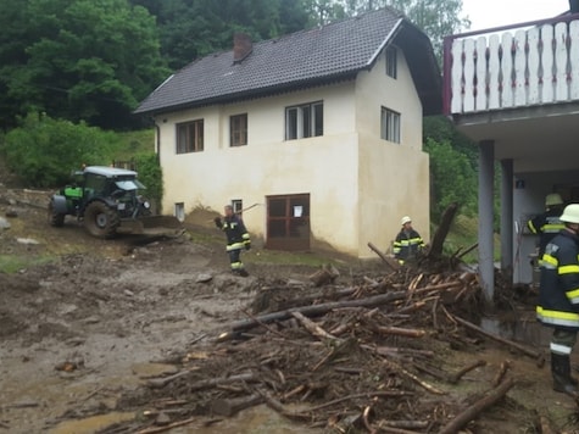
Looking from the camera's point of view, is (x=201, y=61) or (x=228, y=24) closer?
(x=201, y=61)

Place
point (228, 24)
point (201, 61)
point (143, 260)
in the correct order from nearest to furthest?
point (143, 260) < point (201, 61) < point (228, 24)

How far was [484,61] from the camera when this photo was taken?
8224 mm

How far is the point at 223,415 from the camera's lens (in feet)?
18.9

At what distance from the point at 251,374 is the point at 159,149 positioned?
19468 millimetres

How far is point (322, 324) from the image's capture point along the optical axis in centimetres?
789

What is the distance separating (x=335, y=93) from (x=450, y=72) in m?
11.1

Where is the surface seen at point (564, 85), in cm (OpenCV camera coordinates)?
(364, -173, 761)

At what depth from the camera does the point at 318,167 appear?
1962cm

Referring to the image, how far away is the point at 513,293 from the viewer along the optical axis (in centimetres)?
1001

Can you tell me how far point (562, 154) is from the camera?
11.0 metres

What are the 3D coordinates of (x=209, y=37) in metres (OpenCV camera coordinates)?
(-6.06, -13.56, 44.13)

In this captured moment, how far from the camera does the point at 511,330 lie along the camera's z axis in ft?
27.9

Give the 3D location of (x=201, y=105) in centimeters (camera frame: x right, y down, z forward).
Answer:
(-340, -433, 2273)

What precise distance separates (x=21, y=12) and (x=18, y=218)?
20.8m

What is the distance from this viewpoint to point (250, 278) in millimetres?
14097

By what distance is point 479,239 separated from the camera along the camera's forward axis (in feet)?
30.2

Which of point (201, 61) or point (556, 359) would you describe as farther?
point (201, 61)

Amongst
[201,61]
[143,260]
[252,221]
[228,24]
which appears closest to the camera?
[143,260]

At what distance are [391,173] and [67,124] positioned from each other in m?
13.7

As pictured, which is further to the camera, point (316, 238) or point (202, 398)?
point (316, 238)

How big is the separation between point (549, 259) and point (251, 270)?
10872mm

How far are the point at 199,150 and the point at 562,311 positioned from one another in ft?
61.2
